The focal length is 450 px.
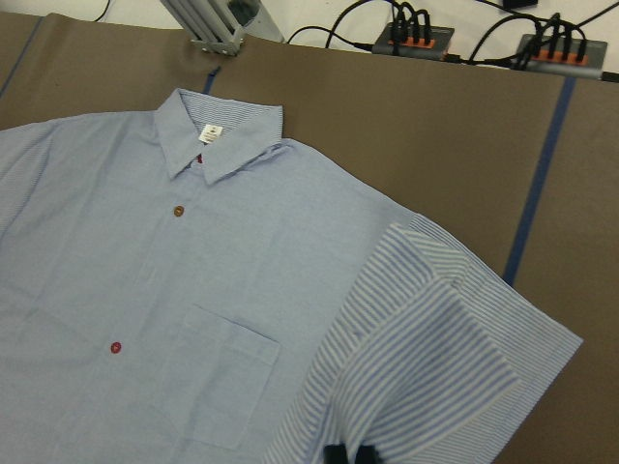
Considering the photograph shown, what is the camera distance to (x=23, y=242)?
60.0 centimetres

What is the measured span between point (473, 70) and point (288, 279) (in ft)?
0.94

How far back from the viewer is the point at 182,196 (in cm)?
53.2

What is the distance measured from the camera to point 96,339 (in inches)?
20.14

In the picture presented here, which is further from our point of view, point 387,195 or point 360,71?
point 360,71

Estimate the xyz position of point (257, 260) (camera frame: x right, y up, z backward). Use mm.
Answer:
(-56, -32, -474)

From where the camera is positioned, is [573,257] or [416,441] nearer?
[416,441]

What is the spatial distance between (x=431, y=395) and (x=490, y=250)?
0.28 meters

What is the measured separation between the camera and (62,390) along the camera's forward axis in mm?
506

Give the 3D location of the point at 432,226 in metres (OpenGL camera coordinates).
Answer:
(0.115, 0.004, -0.423)

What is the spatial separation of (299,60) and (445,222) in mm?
269

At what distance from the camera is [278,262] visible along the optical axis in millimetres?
466

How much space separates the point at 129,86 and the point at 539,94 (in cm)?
51.6

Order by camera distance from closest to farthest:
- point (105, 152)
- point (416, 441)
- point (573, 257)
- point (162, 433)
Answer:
point (416, 441) → point (573, 257) → point (162, 433) → point (105, 152)

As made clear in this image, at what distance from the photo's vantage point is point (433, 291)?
15.7 cm

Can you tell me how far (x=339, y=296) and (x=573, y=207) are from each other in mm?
221

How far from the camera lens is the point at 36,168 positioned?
2.082 feet

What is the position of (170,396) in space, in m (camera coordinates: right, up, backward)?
(-0.143, -0.170, -0.456)

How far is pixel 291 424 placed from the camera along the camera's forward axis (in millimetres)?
167

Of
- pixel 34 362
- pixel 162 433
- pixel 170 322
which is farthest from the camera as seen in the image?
pixel 34 362

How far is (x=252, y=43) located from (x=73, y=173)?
29.9 centimetres

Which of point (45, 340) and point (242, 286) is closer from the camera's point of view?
point (242, 286)

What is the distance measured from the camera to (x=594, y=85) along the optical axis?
1.359ft
